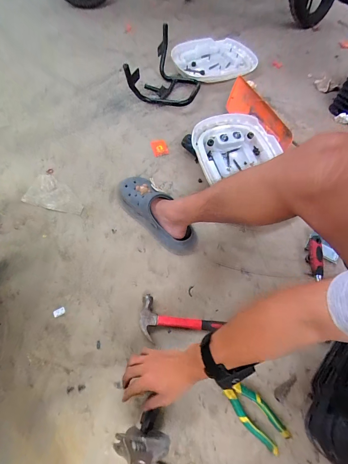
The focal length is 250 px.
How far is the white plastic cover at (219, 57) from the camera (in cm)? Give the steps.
Endpoints: (172, 60), (258, 60)
True size ≈ 36.9 cm
Apparent size = 258 - 172 = 86 px
Depth = focal length · true size / apparent size = 250 · 36.9 / 86 = 107.3 cm
